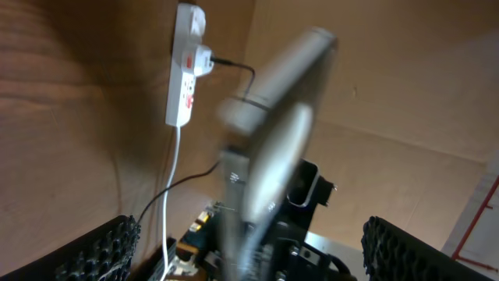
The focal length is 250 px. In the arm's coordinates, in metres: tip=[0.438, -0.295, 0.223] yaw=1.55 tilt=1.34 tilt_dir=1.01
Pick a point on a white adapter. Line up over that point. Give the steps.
White adapter: at (191, 54)
Where the gripper would land: left of the picture
Offset right in the picture ~ 0.274 m
Offset up in the picture ~ -0.161 m
Picture right, in the arm's axes = (cos(yaw), sin(yaw)) = (cos(1.55), sin(1.55)) = (0.021, 1.000)
Picture up, in the arm's axes = (-sin(yaw), cos(yaw)) = (-1.000, 0.021)
Move = offset right * picture right + offset up * picture up = 0.274 * (0.021, 1.000) + (-0.161) * (-1.000, 0.021) = (0.167, 0.271) m
New position = tip + move = (0.438, -0.295) + (0.167, 0.271) = (0.605, -0.024) m
Distance to move = sqrt(0.167**2 + 0.271**2) = 0.318 m
Lined up to begin with (within 0.02 m)? 0.318 >= 0.02, so no
